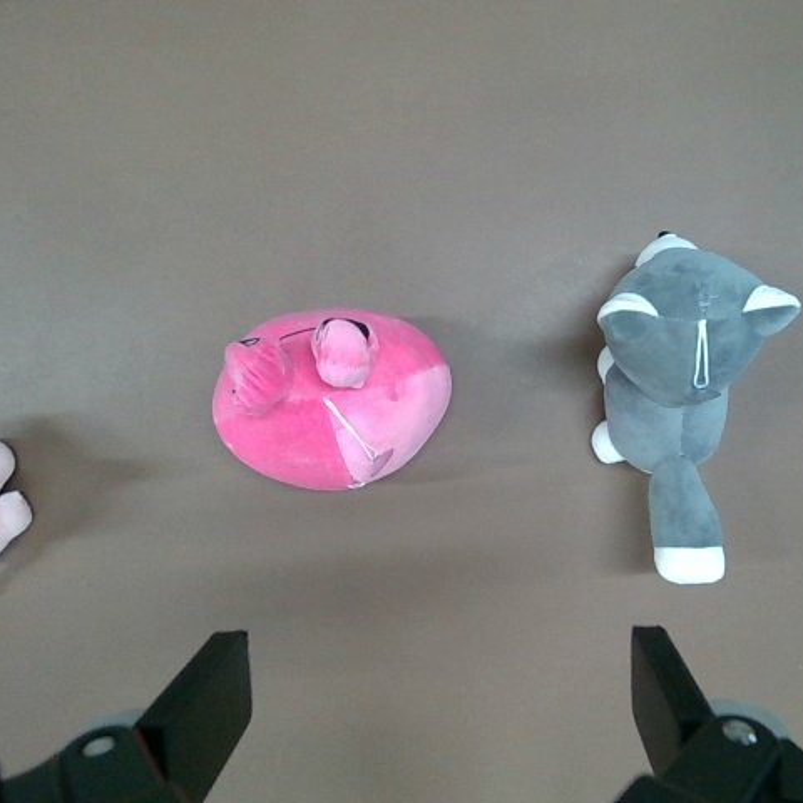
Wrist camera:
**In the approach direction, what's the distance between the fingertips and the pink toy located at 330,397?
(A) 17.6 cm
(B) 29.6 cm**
B

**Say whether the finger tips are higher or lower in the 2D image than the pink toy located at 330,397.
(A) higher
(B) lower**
B

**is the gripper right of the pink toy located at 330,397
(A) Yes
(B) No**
A

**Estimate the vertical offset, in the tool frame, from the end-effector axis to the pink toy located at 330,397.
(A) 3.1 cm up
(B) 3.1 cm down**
A

